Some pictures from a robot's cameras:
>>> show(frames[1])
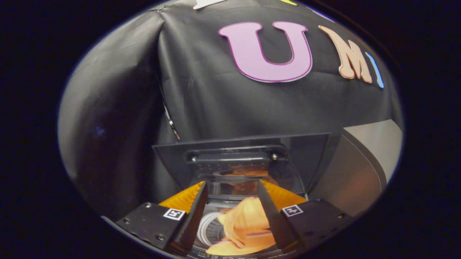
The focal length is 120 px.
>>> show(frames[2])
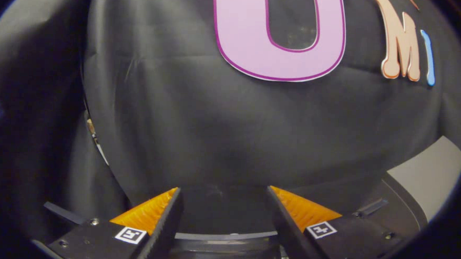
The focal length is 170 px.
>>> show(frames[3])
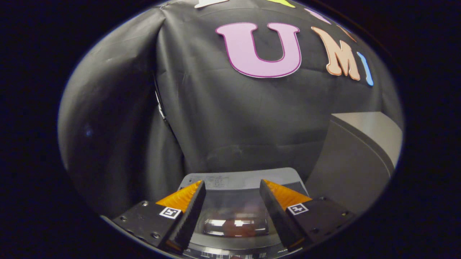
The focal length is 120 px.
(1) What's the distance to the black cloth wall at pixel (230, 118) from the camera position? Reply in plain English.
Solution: The distance between the lens and the black cloth wall at pixel (230, 118) is 28.5 cm.
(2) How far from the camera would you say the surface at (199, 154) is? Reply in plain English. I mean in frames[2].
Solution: Measured from the camera, the surface at (199, 154) is 33.5 cm away.
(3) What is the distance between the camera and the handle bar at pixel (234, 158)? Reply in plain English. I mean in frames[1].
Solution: The estimated depth of the handle bar at pixel (234, 158) from the camera is 17.4 cm.
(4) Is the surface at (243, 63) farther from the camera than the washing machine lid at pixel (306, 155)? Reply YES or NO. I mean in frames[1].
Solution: YES
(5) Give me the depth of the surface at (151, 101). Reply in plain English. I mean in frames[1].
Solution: The camera sees the surface at (151, 101) at a depth of 29.2 cm.
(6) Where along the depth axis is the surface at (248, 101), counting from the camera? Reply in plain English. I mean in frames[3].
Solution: The camera sees the surface at (248, 101) at a depth of 26.3 cm.
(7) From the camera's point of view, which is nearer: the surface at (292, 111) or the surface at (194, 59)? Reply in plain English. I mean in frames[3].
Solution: Of the surface at (292, 111) and the surface at (194, 59), the one in front from the camera's view is the surface at (194, 59).
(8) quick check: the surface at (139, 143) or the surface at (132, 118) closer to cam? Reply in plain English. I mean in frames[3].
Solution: Of the surface at (139, 143) and the surface at (132, 118), the shallower in depth is the surface at (132, 118).
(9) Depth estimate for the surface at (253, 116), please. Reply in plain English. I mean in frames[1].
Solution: The depth of the surface at (253, 116) is 40.4 cm.
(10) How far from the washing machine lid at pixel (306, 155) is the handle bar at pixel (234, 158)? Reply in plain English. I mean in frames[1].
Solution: The estimated distance from the washing machine lid at pixel (306, 155) to the handle bar at pixel (234, 158) is 12.4 cm.
